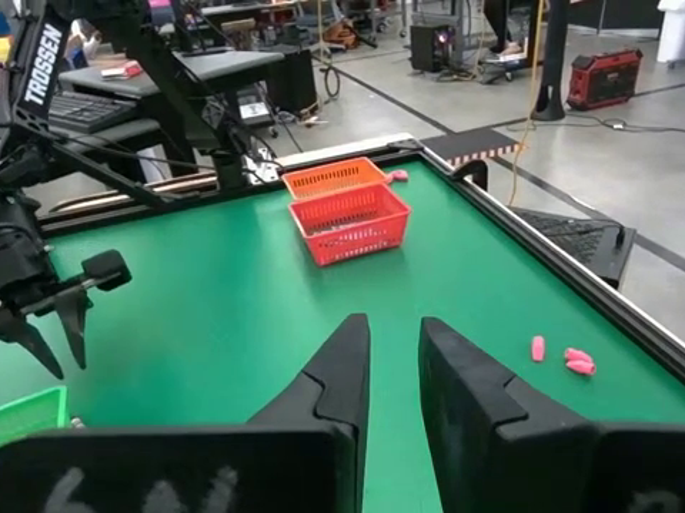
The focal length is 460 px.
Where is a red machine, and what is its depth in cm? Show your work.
Position in the image: (604, 79)
Endpoints: (570, 85), (636, 75)
Size in pixels = √((636 - 570)² + (85 - 75)²) = 67 px
Physical size ≈ 49.8 cm
Distance from the camera = focal length × physical size / size in pixels = 460 × 49.8 / 67 = 341.9 cm
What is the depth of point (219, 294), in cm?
60.5
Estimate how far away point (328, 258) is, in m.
0.63
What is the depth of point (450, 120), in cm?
338.0
